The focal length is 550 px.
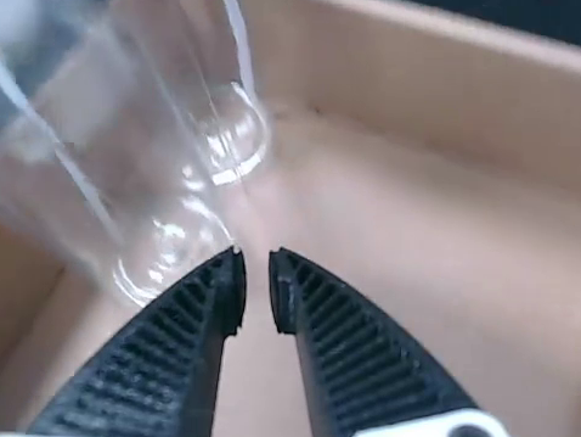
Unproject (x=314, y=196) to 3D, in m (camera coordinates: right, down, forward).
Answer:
(0.008, -0.007, 0.180)

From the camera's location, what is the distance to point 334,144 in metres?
0.187

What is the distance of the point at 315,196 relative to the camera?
7.09 inches

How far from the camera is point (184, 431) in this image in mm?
89

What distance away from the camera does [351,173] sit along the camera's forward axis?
7.14 inches

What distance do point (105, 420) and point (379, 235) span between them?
4.13 inches

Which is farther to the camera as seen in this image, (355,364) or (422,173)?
(422,173)

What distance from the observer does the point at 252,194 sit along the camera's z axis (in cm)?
18.4

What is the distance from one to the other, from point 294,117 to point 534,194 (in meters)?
0.083

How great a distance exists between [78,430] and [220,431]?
0.250 feet

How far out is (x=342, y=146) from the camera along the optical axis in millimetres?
187

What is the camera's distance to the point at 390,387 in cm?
8.9

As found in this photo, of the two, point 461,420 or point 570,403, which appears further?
point 570,403

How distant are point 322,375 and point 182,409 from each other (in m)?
0.023

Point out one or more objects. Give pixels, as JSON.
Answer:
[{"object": "cardboard box", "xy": [466, 116]}]

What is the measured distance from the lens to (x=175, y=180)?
0.619 ft

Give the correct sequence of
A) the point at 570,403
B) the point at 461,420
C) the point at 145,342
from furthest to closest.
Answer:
the point at 570,403 > the point at 145,342 > the point at 461,420

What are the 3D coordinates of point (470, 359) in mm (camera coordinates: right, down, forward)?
(49, 38, 151)
